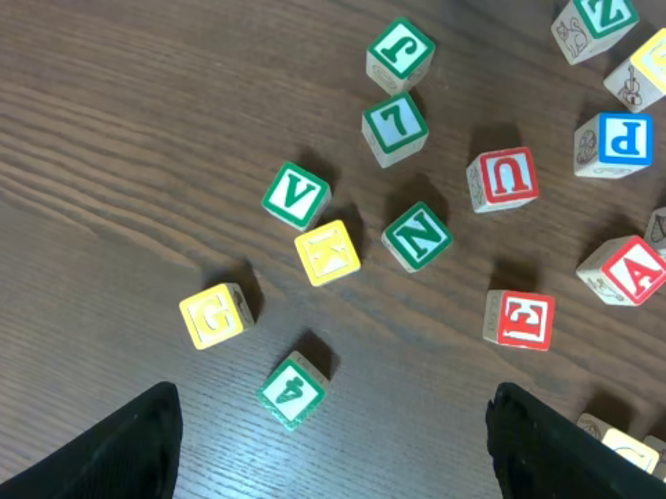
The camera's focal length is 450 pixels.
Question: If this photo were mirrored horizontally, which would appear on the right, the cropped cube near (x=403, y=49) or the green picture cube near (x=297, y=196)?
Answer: the green picture cube

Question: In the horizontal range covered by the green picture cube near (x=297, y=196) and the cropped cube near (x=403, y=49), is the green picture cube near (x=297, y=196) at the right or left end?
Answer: left

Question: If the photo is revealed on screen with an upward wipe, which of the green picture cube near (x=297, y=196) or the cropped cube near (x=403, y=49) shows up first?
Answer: the green picture cube

